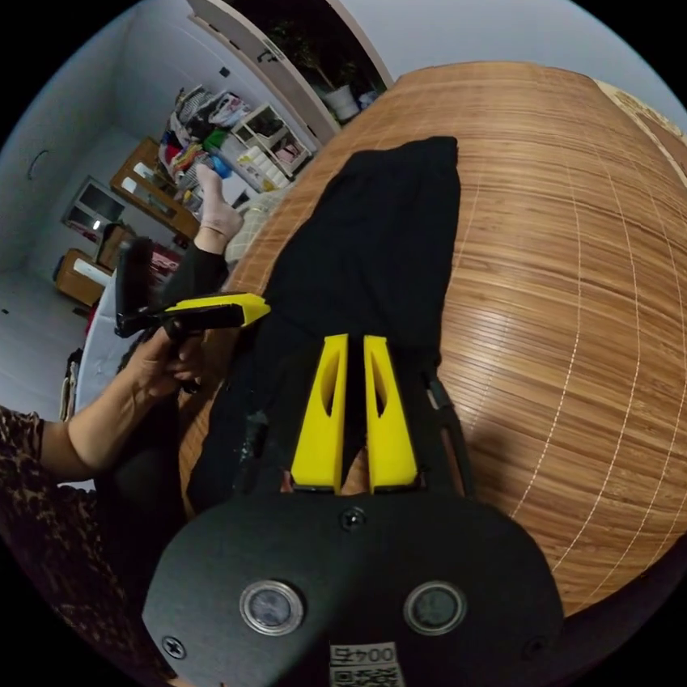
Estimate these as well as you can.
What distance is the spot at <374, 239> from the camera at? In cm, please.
Depth: 26.0 cm.
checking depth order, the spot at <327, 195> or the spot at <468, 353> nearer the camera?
I'd say the spot at <468, 353>.
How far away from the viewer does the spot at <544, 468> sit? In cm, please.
The depth is 11.6 cm.
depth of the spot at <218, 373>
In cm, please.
About 37.0 cm from the camera.
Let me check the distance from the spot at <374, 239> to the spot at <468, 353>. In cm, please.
Just about 17.4 cm.
